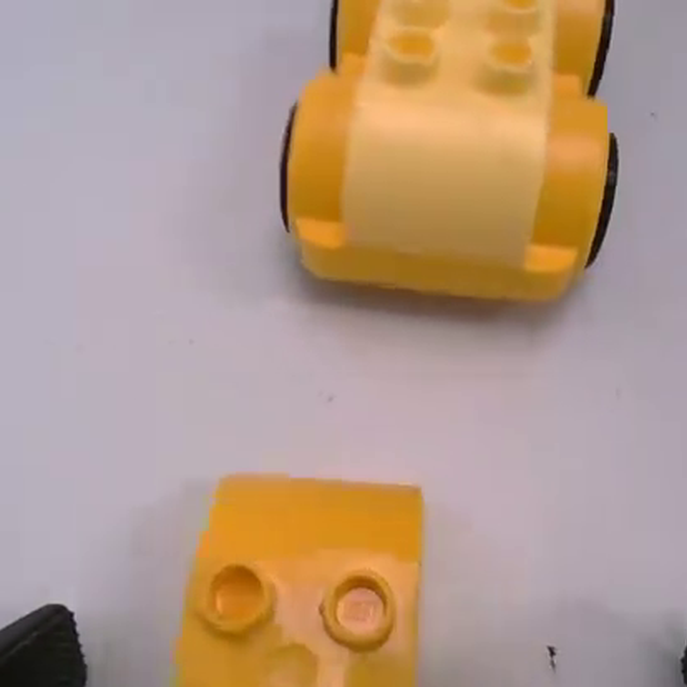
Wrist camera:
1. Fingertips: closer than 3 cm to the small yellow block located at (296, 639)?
Yes
